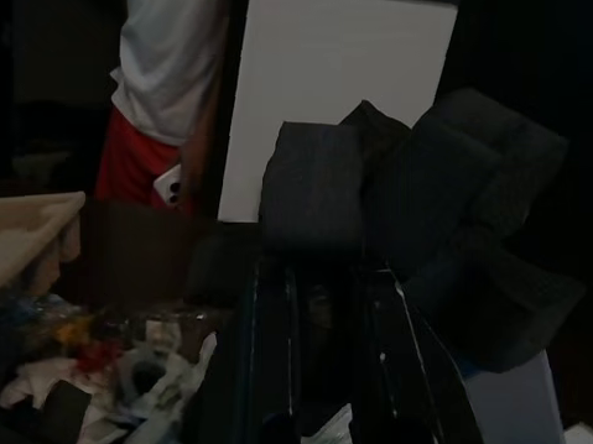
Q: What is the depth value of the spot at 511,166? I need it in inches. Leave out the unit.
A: 5
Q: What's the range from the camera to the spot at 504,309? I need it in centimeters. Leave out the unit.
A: 13
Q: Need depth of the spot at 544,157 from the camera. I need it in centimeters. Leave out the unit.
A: 12
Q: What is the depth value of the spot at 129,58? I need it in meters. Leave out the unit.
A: 1.06
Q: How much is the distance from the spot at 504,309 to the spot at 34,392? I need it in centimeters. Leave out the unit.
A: 28
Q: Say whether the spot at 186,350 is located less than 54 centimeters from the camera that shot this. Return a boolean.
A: True
